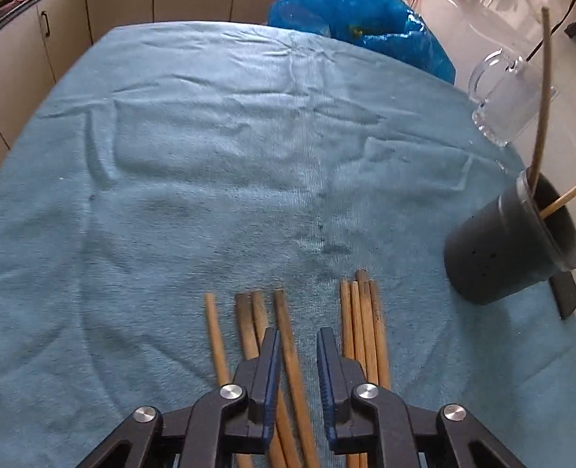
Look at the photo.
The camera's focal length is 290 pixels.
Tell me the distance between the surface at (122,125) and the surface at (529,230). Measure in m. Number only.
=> 0.32
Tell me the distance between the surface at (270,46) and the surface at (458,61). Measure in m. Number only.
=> 0.68
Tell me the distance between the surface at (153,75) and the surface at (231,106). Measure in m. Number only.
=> 0.11
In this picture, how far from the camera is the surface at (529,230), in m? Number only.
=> 0.13
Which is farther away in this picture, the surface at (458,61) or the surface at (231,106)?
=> surface at (458,61)
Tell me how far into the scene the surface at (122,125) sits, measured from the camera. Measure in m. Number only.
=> 0.21
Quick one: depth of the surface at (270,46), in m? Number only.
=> 0.32
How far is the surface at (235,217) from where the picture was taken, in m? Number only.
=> 0.19
